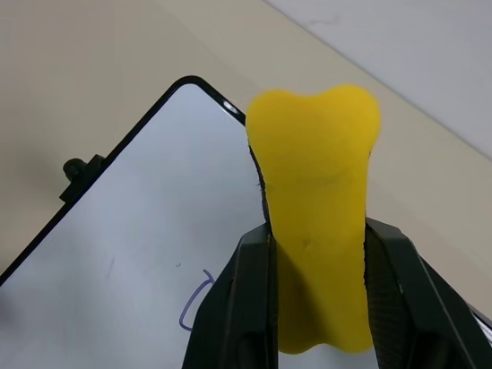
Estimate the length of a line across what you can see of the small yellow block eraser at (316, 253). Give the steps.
Physical span ≈ 6.4 cm
Endpoints: (312, 94), (319, 343)
Span in the image = √((319 - 312)² + (343 - 94)²) = 249 px
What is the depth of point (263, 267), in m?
0.07
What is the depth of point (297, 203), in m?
0.08
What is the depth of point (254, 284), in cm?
6.9
